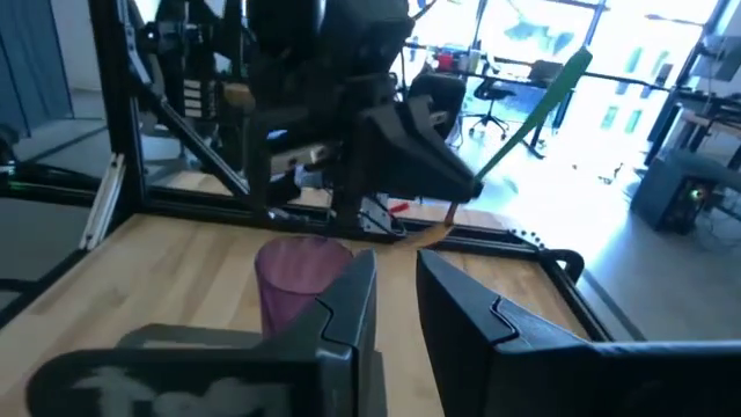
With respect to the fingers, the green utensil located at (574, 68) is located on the right.
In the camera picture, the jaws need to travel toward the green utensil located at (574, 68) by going up.
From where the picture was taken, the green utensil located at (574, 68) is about 167 millimeters away.
